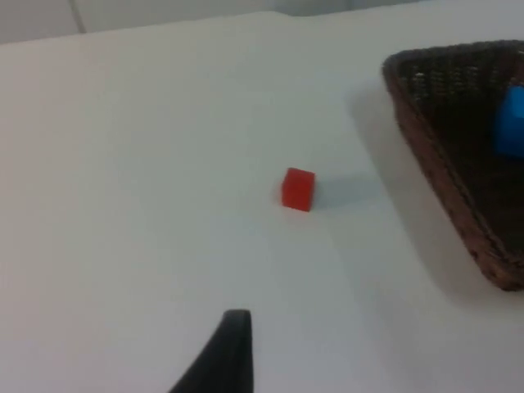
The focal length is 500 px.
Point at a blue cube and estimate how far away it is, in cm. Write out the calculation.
Position in the image: (510, 116)
Edge pixels: (509, 88), (509, 155)
Apparent size = 155 - 88 = 67 px
Real size: about 6.9 cm
Depth = focal length * real size / apparent size = 500 * 6.9 / 67 = 51.5 cm
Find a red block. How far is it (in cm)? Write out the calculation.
Position in the image: (299, 182)
Edge pixels: (293, 208), (302, 170)
Apparent size = sqrt((302 - 293)^2 + (208 - 170)^2) = 39 px
Real size: about 4.0 cm
Depth = focal length * real size / apparent size = 500 * 4.0 / 39 = 51.3 cm
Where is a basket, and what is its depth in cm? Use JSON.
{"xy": [446, 90], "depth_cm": 56.8}
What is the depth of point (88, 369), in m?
0.404
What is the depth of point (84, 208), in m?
0.509
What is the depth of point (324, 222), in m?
0.495
